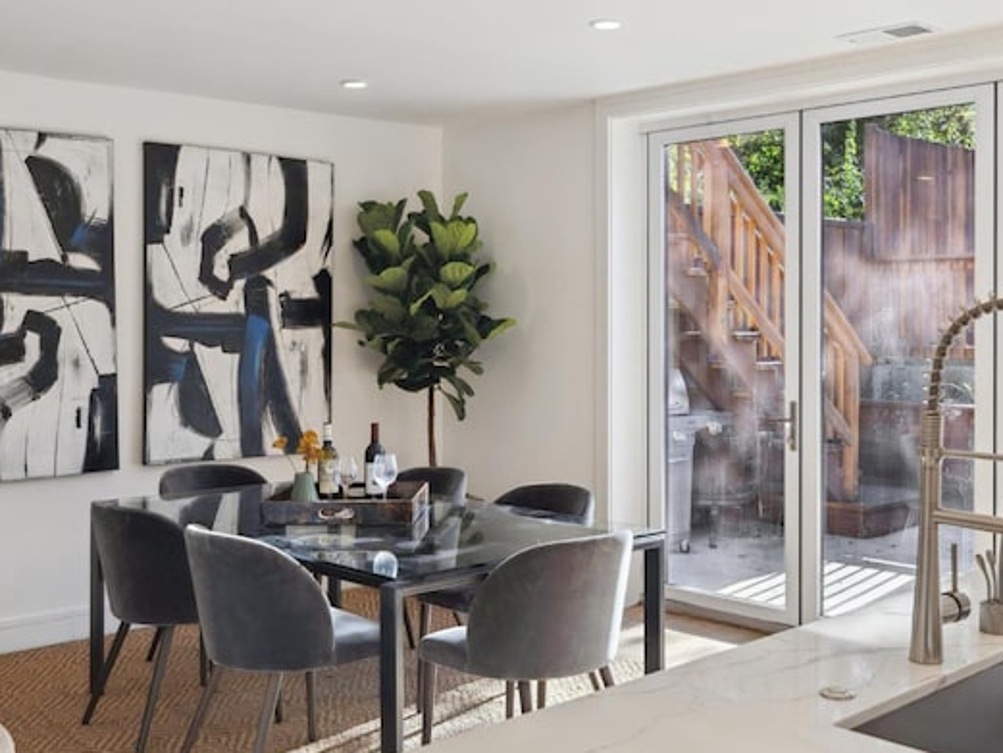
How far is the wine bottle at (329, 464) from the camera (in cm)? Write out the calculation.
Edge pixels: (328, 422), (328, 497)
Actual size ≈ 27.2 cm
Apparent size = 497 - 422 = 75 px
Focal length ≈ 1220 px
Distance = focal length · actual size / apparent size = 1220 · 27.2 / 75 = 442.5 cm
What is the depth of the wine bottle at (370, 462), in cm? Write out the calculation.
Edge pixels: (376, 421), (370, 496)
Actual size ≈ 26.9 cm
Apparent size = √((376 - 370)² + (496 - 421)²) = 75 px
Distance = focal length · actual size / apparent size = 1220 · 26.9 / 75 = 437.6 cm
